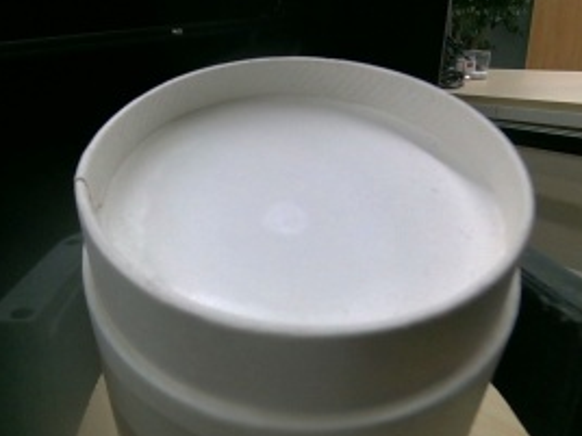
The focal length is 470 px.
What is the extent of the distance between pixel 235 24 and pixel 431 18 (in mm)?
532

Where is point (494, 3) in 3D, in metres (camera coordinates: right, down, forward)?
(1.653, -1.767, 4.070)

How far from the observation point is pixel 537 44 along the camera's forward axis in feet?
12.90

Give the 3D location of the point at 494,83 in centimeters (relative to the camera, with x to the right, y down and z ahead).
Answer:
(71.8, -48.1, 176.8)

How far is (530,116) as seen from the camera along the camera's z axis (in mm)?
1422

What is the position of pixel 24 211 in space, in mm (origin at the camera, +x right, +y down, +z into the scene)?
(-670, -17, 1124)

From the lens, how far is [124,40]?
1163 mm

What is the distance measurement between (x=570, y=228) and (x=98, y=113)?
4.545 ft

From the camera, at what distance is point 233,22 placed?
135.4cm

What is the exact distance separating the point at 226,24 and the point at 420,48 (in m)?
0.53

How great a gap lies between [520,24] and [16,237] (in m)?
4.36

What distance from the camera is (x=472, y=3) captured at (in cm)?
399.7

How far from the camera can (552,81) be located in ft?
5.61

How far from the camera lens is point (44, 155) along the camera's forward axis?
1119 mm

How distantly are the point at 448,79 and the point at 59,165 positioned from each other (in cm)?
139.5

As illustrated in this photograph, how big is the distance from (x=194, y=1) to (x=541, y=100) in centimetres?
101.9

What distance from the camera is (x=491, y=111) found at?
4.941ft

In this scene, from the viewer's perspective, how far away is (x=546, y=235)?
1.54 m
